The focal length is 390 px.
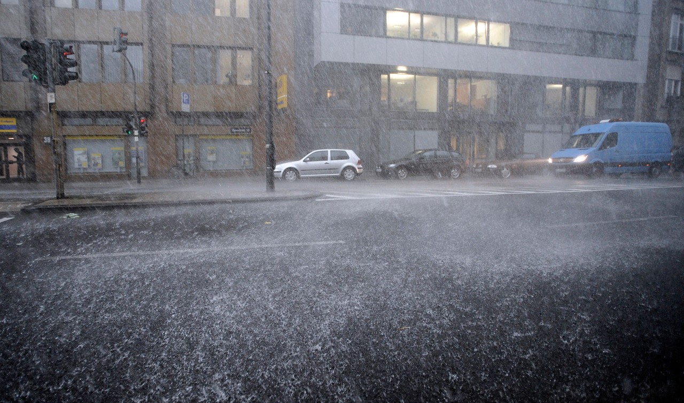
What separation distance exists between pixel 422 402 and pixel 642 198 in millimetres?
11803

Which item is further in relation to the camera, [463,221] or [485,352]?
[463,221]

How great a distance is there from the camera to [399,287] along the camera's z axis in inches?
142

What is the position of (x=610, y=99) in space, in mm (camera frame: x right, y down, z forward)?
(20257, -7680, 29172)

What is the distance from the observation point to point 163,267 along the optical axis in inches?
171

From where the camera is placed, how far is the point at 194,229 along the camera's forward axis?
6621mm

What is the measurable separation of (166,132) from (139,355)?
21.3m

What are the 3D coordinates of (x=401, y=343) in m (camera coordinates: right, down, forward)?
(0.39, 0.95, 2.58)

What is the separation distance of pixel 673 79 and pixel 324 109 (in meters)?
29.1

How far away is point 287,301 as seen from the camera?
330 centimetres

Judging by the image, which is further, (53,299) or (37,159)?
(37,159)

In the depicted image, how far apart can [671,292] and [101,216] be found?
9.23 meters

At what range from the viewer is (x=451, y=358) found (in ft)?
7.87

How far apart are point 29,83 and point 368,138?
59.4 feet

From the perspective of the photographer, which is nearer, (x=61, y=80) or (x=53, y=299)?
(x=53, y=299)

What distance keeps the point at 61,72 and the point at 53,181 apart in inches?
517

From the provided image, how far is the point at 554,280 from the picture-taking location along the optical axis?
3807 millimetres

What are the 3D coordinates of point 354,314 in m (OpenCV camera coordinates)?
(0.10, 0.88, 3.03)

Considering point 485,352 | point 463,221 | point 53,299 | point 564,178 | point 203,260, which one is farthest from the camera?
point 564,178

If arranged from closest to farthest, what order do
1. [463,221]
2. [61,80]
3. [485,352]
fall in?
[485,352] < [463,221] < [61,80]

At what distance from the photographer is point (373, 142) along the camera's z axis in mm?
24344

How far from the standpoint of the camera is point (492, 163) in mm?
20531

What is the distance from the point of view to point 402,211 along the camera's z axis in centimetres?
827
